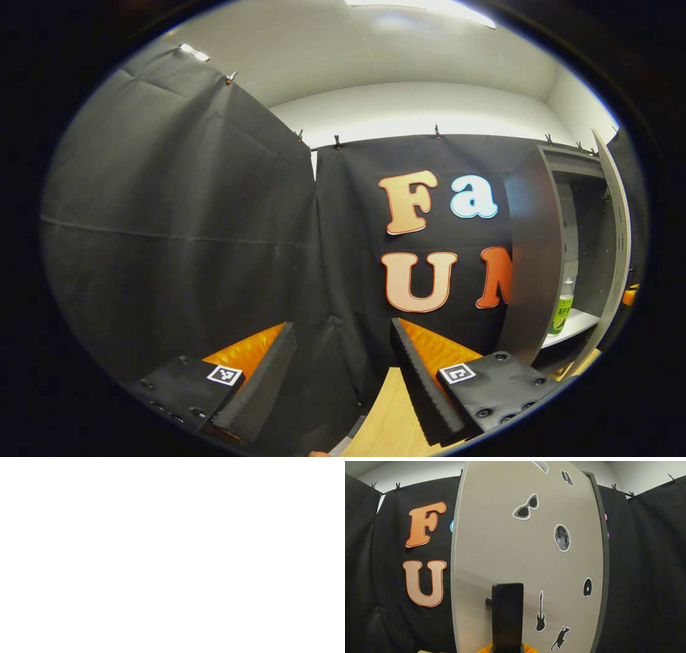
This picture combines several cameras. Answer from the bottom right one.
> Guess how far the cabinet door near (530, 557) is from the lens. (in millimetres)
It's 152 millimetres away.
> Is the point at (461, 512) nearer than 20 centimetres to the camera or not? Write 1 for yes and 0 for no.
1
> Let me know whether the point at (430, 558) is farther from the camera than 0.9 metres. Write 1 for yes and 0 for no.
0
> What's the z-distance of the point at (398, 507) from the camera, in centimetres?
69.6 centimetres from the camera.
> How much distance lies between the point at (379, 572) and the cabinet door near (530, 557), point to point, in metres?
That's roughly 0.927 metres.
